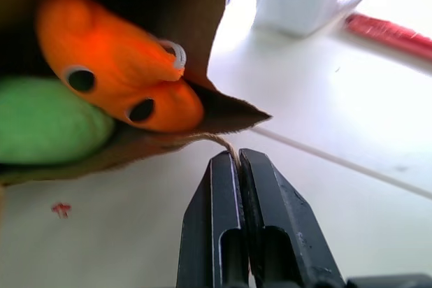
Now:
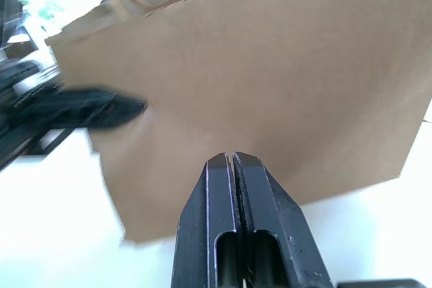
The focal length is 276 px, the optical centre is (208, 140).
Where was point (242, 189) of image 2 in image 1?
on the gripper
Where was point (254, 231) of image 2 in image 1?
on the gripper
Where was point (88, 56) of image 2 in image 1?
out of view
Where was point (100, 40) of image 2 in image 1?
out of view
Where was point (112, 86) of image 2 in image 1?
out of view
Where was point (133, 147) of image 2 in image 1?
out of view
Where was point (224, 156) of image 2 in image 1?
on the gripper
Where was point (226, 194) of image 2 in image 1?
on the gripper
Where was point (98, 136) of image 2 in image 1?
out of view
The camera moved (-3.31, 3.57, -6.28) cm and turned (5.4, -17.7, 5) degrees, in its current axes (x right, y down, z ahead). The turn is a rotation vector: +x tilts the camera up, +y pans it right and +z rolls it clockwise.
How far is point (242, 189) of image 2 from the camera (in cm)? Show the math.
In image 1: it moves with the camera, so can't triangulate
Estimated depth ≈ 7.2 cm
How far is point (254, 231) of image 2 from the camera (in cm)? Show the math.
In image 1: it moves with the camera, so can't triangulate
Estimated depth ≈ 6.0 cm
